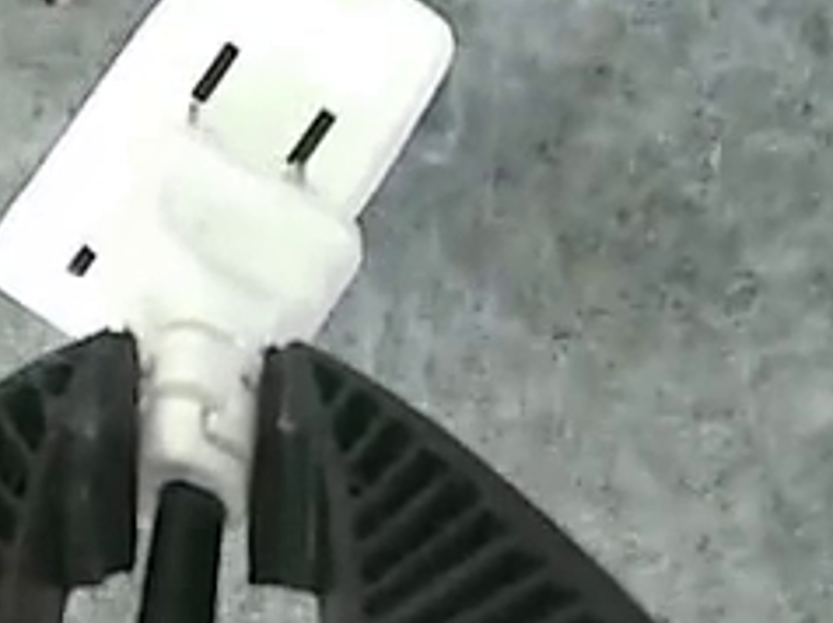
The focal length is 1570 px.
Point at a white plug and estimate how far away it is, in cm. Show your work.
Pixel: (208, 187)
Endpoints: (86, 104), (358, 232)
Apparent span = √((358 − 86)² + (232 − 104)²) = 301 px
Physical span ≈ 3.1 cm
Depth = focal length × physical span ÷ apparent span = 1570 × 3.1 ÷ 301 = 16.2 cm
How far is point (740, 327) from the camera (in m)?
0.19
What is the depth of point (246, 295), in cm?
16.1
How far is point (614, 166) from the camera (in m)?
0.18
